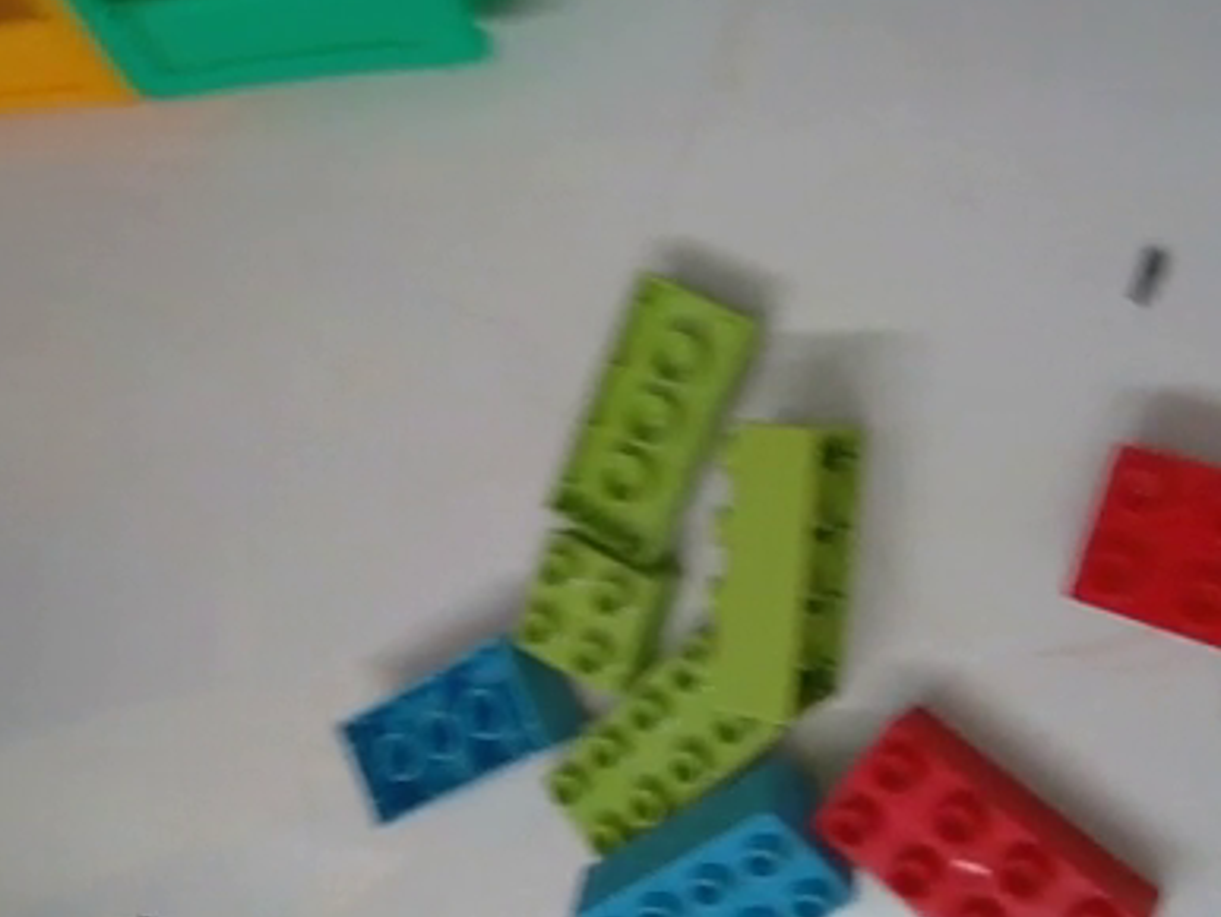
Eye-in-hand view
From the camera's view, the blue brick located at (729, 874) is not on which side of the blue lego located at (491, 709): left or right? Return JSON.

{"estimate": "left"}

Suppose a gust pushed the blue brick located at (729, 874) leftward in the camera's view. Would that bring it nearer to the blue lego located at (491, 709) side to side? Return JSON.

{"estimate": "yes"}

